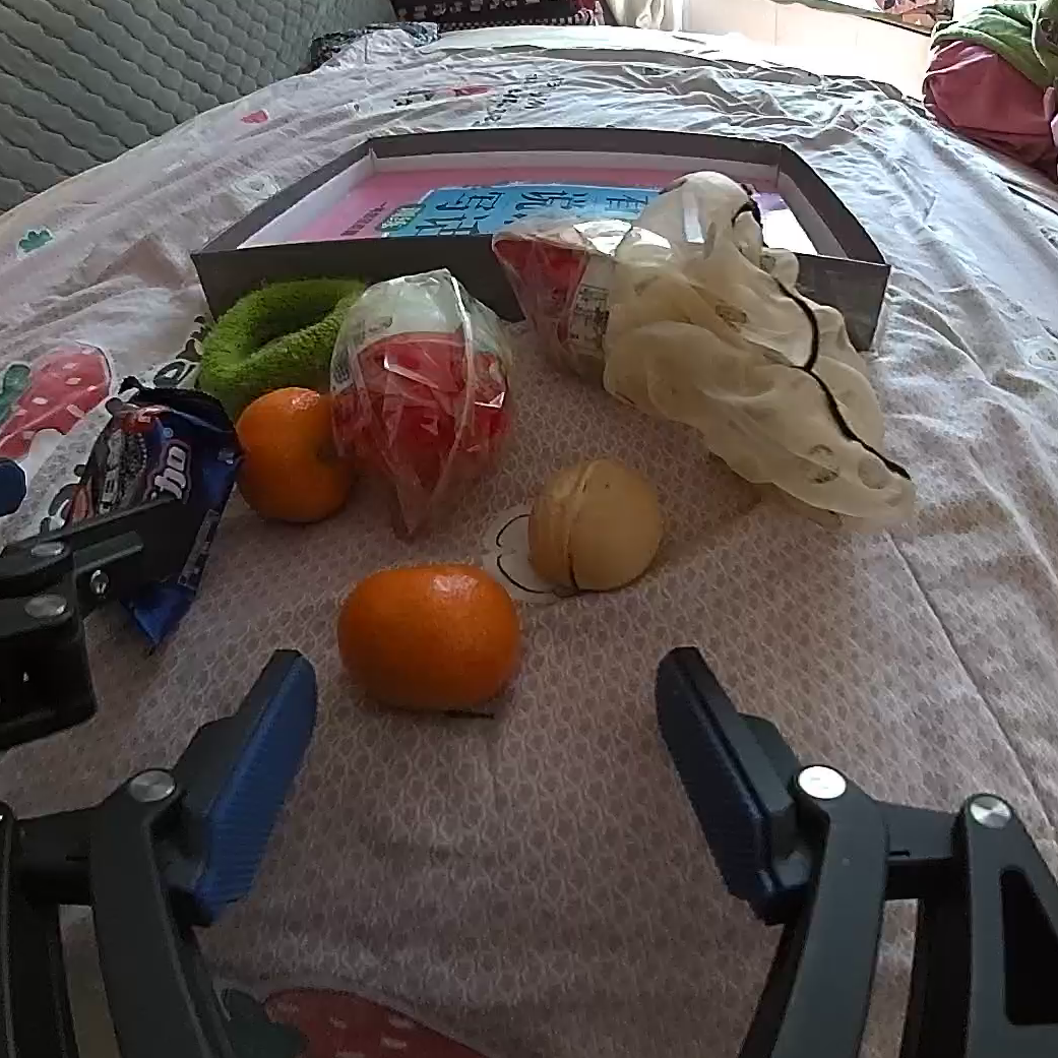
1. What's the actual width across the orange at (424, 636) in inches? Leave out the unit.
1.5
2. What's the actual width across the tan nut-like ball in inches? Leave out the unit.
1.2
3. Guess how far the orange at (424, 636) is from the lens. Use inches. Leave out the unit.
4.7
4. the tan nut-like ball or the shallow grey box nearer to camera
tan nut-like ball
